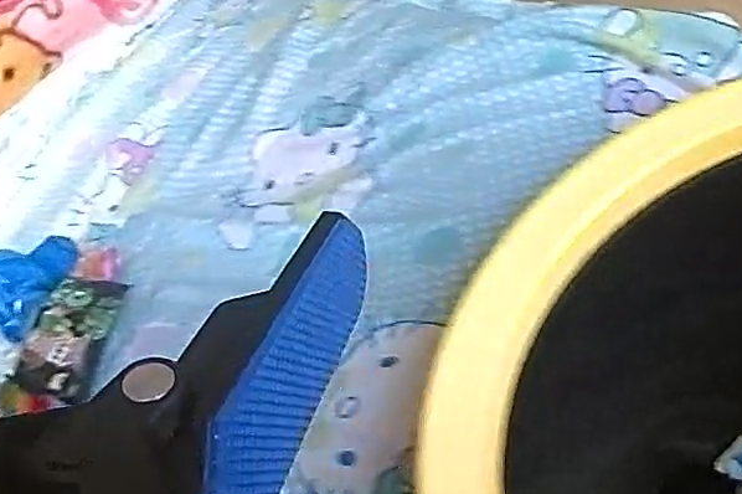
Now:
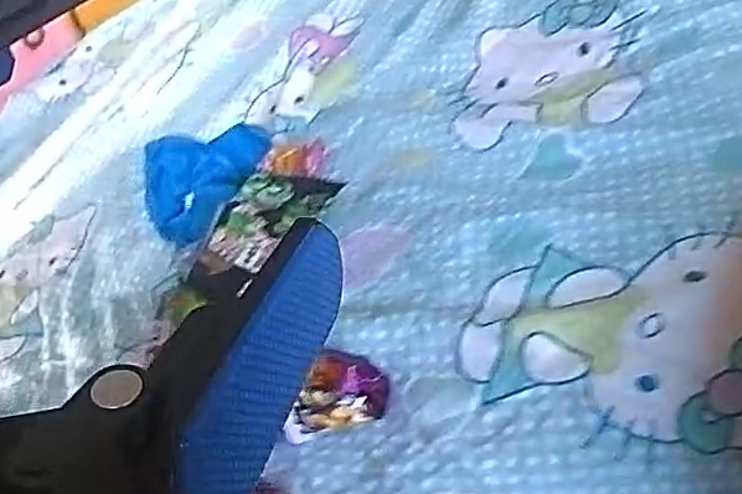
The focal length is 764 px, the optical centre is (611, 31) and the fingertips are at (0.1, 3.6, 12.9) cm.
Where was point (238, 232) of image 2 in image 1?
[49, 333]
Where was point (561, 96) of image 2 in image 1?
[310, 195]
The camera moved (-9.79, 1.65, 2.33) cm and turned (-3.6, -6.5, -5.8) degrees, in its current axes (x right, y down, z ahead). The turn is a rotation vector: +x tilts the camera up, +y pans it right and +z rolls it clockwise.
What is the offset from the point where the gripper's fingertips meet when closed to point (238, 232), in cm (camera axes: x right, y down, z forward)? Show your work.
Same point in image 1: (49, 333)
Lens distortion: too large to triangulate
Depth ~ 30.2 cm
Right of the camera ~ -16.6 cm
Down from the camera ~ 9.0 cm
From the fingertips = (right, down, depth) - fingertips = (-16.6, 9.0, 30.2) - (0.1, 3.6, 12.9) = (-16.7, 5.4, 17.3) cm
Between the fingers? no
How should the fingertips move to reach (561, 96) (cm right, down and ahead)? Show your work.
Same point in image 1: (310, 195)
Lens distortion: too large to triangulate
Depth ~ 37.7 cm
Right of the camera = (x - centre x) * depth / focal length = (561 - 611) * 37.7 / 764 = -2.5 cm
Down from the camera = (y - centre y) * depth / focal length = (96 - 31) * 37.7 / 764 = 3.2 cm
From the fingertips = (right, down, depth) - fingertips = (-2.5, 3.2, 37.7) - (0.1, 3.6, 12.9) = (-2.6, -0.4, 24.8) cm
Between the fingers? no
